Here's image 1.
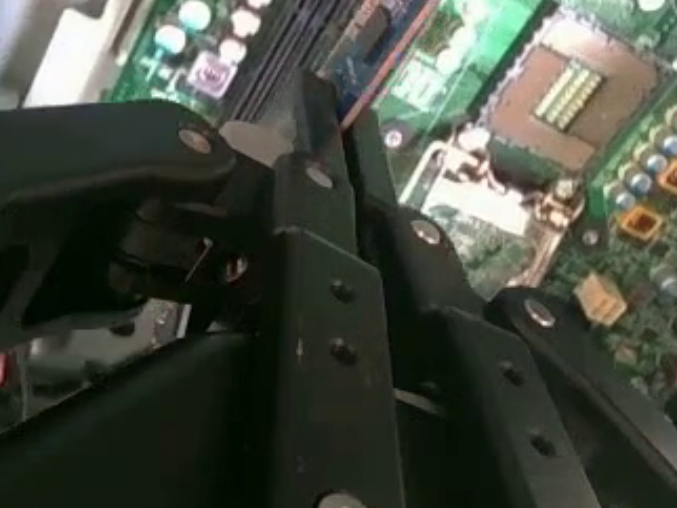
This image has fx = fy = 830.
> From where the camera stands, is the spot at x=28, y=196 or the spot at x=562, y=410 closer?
the spot at x=28, y=196
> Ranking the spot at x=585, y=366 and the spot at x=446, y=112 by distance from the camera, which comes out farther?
the spot at x=446, y=112
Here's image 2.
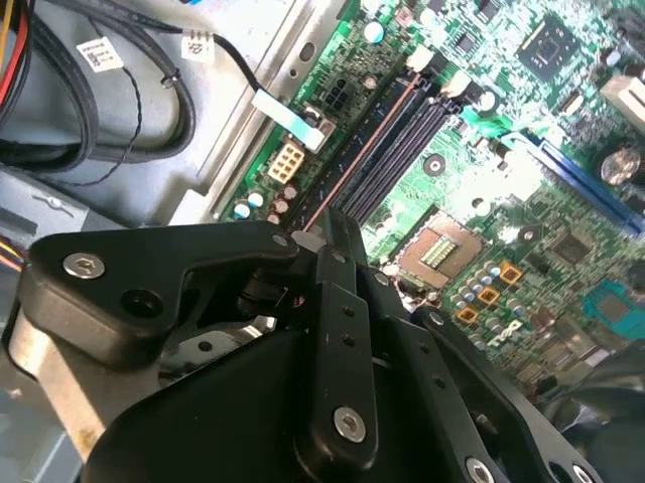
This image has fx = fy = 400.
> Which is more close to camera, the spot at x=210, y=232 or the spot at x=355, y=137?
the spot at x=210, y=232
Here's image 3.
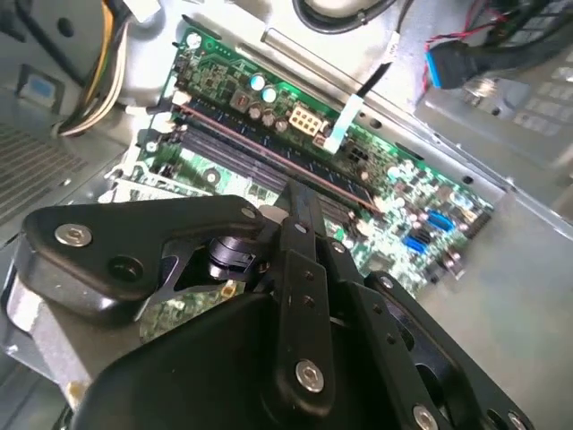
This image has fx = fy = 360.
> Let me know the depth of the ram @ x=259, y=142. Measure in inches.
about 8.2 in
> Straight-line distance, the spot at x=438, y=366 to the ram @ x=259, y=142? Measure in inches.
about 6.0 in
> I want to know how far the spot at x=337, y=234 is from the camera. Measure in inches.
about 10.3 in
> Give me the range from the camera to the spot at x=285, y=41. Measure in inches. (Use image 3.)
about 8.6 in
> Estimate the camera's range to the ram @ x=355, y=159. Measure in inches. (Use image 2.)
about 6.9 in
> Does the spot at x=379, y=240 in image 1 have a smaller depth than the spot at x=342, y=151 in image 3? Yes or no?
yes
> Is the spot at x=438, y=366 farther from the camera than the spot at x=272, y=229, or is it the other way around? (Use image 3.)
the spot at x=272, y=229
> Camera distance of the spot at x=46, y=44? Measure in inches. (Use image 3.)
about 8.4 in
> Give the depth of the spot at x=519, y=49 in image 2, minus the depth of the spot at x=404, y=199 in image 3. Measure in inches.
-2.8 in
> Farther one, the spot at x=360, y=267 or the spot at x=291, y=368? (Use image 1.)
the spot at x=360, y=267
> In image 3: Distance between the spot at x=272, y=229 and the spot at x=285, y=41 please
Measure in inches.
about 5.8 in
